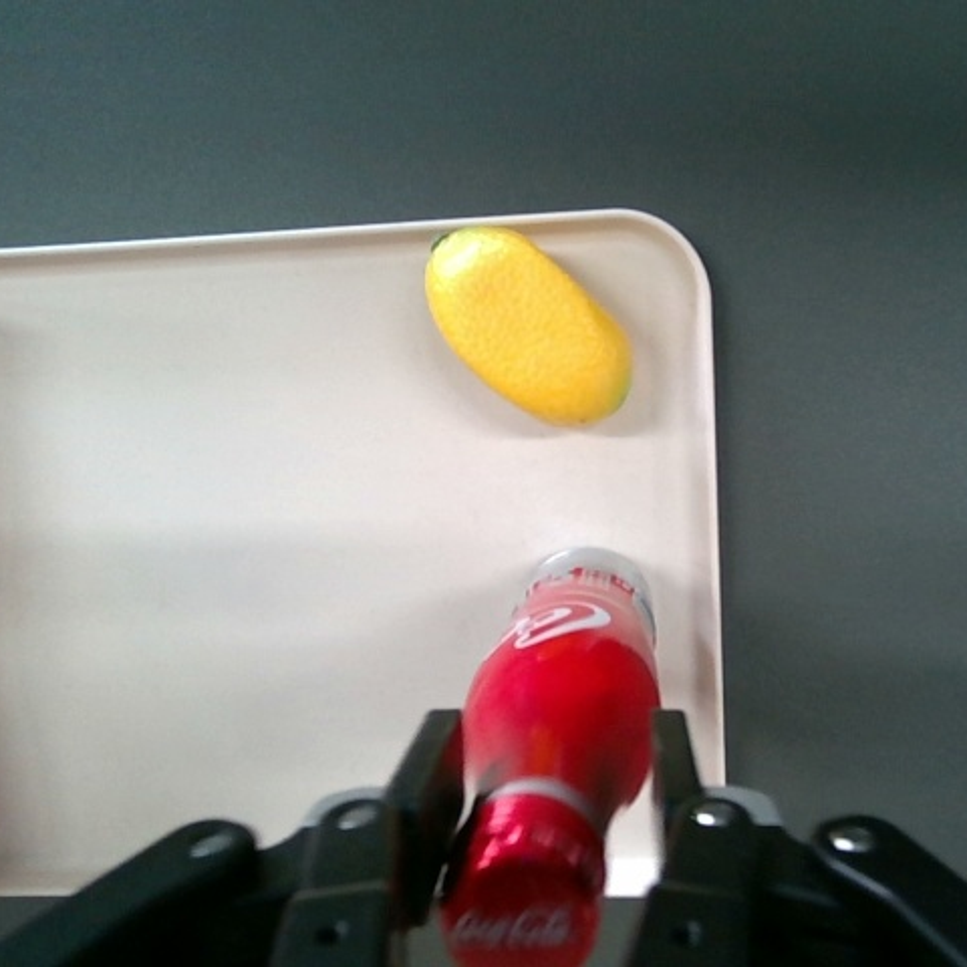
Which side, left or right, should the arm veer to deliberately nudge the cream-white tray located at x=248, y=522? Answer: left
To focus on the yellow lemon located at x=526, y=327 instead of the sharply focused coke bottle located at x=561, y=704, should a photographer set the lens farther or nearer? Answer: farther
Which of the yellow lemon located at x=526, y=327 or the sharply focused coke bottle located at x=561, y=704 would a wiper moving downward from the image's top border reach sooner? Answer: the yellow lemon
